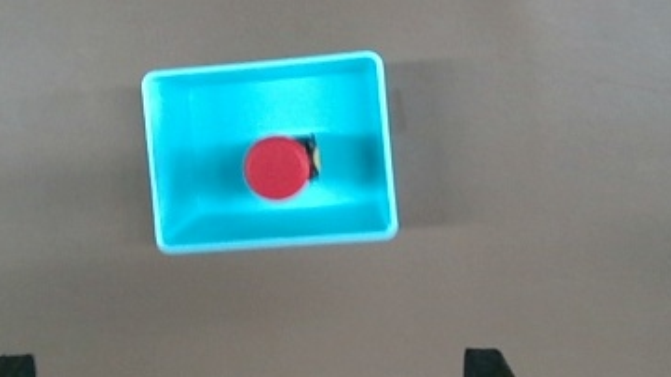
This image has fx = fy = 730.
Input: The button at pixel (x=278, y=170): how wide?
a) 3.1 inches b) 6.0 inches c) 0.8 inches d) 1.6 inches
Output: d
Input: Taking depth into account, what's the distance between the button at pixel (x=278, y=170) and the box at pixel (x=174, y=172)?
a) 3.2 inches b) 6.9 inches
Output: a
